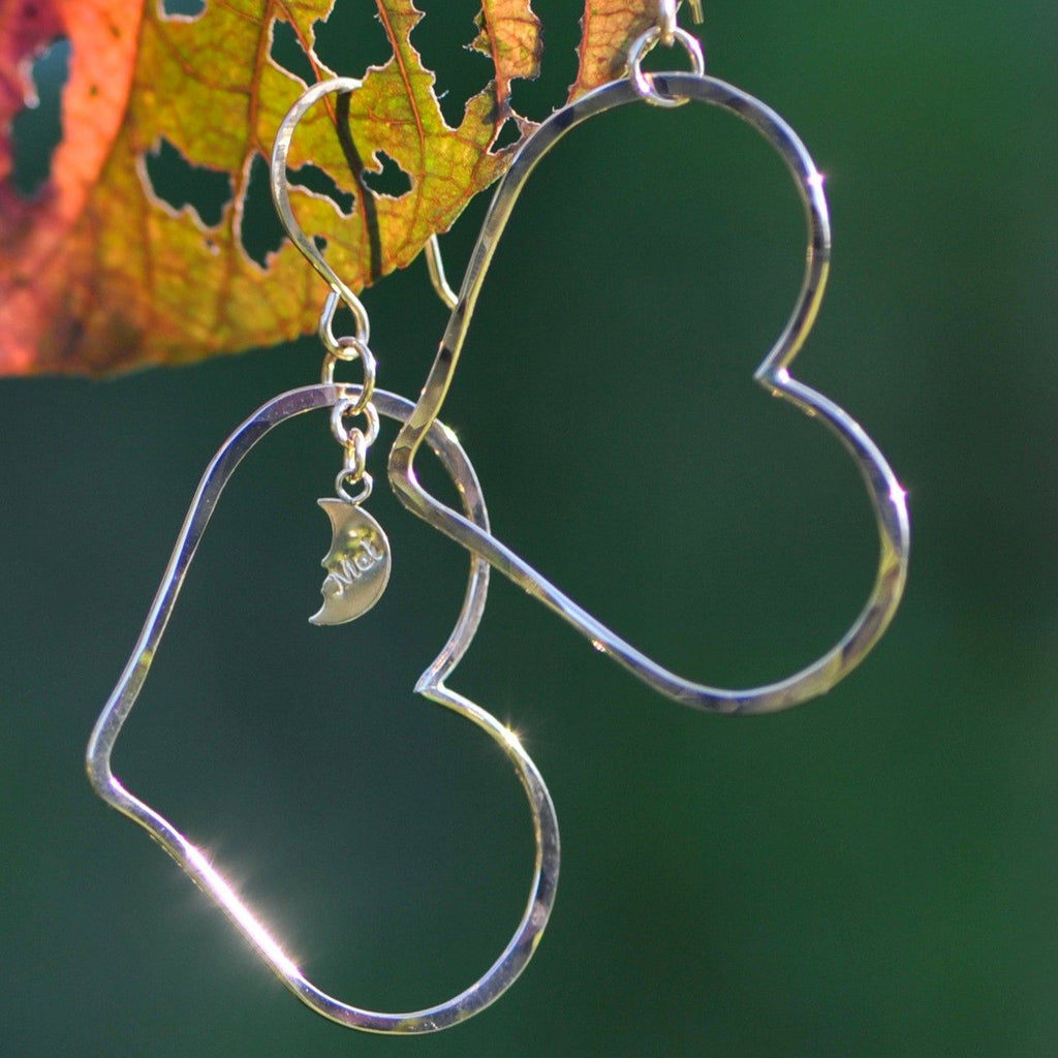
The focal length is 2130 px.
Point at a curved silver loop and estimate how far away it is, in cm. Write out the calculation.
Position in the image: (765, 375)
Opposite edges: (585, 99), (765, 708)
Apparent size = sqrt((765 - 585)^2 + (708 - 99)^2) = 635 px
Physical size: about 4.4 cm
Distance from the camera = focal length * physical size / apparent size = 2130 * 4.4 / 635 = 14.8 cm
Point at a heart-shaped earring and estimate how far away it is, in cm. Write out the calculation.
Position in the image: (339, 605)
Opposite edges: (294, 109), (376, 1027)
Apparent size = sqrt((376 - 294)^2 + (1027 - 109)^2) = 922 px
Physical size: about 7.1 cm
Distance from the camera = focal length * physical size / apparent size = 2130 * 7.1 / 922 = 16.4 cm
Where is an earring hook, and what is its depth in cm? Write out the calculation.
Position in the image: (297, 227)
Opposite edges: (283, 118), (366, 334)
Apparent size = sqrt((366 - 283)^2 + (334 - 118)^2) = 231 px
Physical size: about 1.7 cm
Distance from the camera = focal length * physical size / apparent size = 2130 * 1.7 / 231 = 15.7 cm
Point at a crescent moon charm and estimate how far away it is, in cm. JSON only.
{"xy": [352, 564], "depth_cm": 16.6}
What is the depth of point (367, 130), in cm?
15.8
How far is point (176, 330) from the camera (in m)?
0.159
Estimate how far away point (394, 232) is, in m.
0.156
